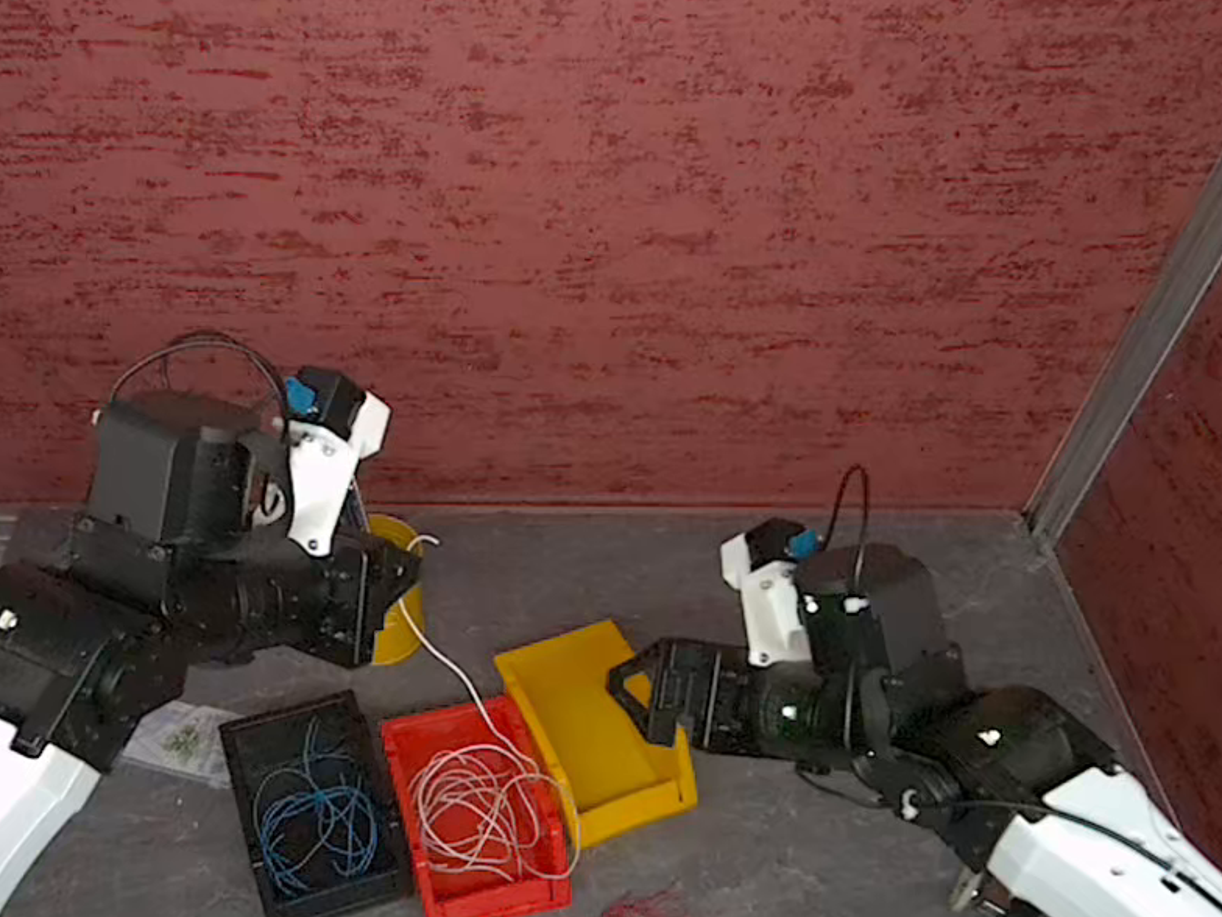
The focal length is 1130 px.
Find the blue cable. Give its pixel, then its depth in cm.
(332, 830), 95.0 cm
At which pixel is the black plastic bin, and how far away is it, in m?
(318, 796), 0.977 m
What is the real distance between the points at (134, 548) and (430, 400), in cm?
71.0
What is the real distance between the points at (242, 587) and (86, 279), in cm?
64.0
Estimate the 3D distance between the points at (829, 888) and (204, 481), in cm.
69.8
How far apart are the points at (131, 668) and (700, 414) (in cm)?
84.7
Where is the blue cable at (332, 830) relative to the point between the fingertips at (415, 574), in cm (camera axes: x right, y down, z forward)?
-8.0, 20.5, 27.5
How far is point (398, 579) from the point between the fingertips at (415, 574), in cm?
1.4
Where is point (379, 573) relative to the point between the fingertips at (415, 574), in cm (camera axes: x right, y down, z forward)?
-1.4, 0.3, -10.1
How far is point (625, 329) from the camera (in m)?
1.093
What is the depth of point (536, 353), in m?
1.112
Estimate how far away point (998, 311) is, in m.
1.074
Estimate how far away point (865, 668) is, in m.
0.587
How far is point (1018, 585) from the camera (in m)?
1.193
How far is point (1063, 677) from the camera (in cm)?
111.5
